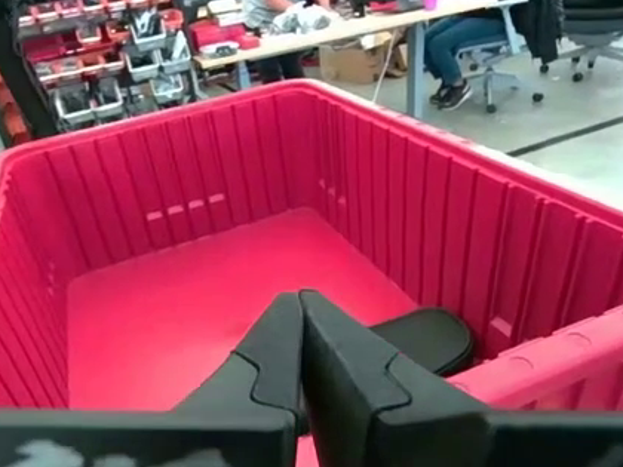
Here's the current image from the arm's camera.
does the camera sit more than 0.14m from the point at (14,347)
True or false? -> True.
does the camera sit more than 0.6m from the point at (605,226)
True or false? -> False.
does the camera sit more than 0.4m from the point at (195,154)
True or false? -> True.
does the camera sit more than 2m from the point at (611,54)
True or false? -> True.
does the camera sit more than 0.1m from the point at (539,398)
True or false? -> True.
